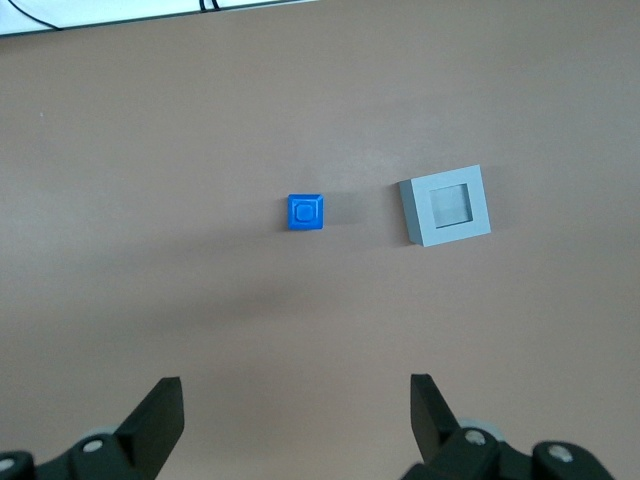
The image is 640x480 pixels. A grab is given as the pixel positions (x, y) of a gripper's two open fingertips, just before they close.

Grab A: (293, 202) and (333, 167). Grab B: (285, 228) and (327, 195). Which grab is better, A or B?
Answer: B

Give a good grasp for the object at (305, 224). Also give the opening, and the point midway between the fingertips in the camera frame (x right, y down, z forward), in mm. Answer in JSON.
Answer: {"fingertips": [[282, 212], [329, 211]], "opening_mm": 65, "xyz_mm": [-25, -39, 527]}

